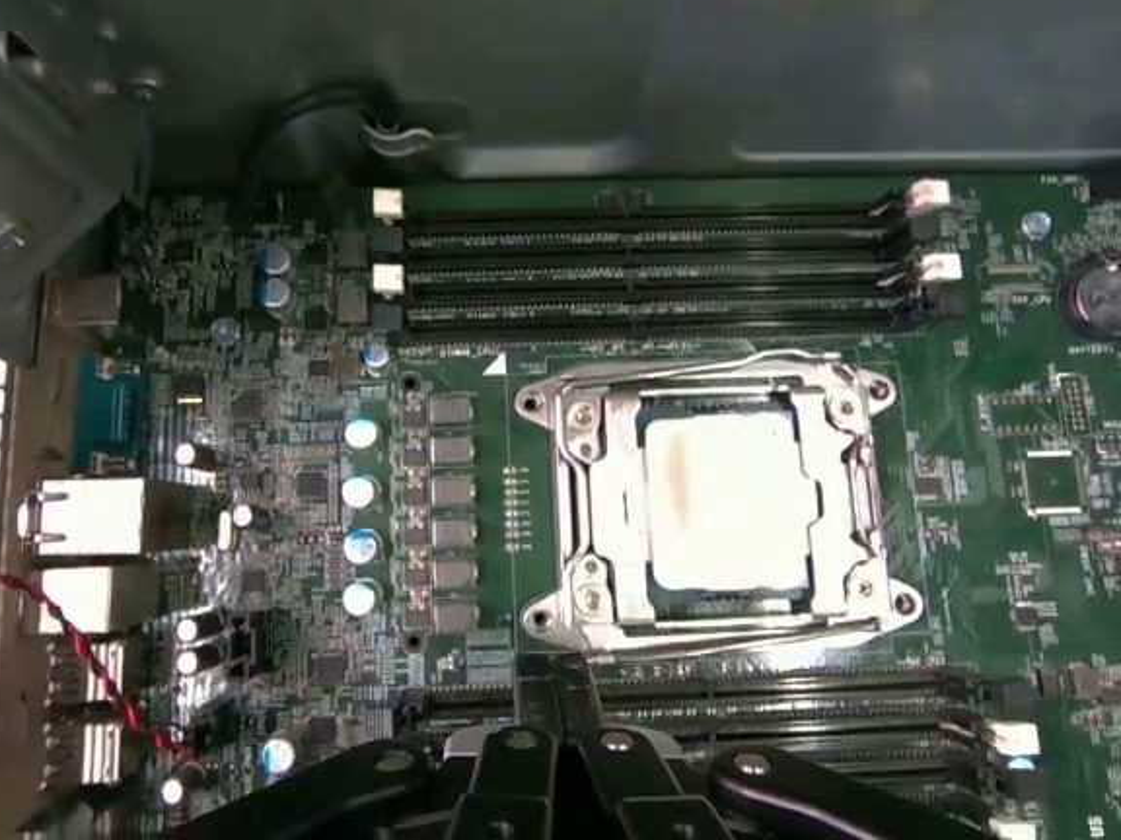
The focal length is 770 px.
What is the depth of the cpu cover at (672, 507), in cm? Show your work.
Real size ≈ 8.3 cm
Edge pixels: (557, 516), (877, 492)
Size in pixels = sqrt((877 - 557)^2 + (516 - 492)^2) = 321 px
Depth = focal length * real size / size in pixels = 770 * 8.3 / 321 = 19.9 cm
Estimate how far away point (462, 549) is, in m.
0.20
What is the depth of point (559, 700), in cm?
12.7
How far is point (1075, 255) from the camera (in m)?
0.22
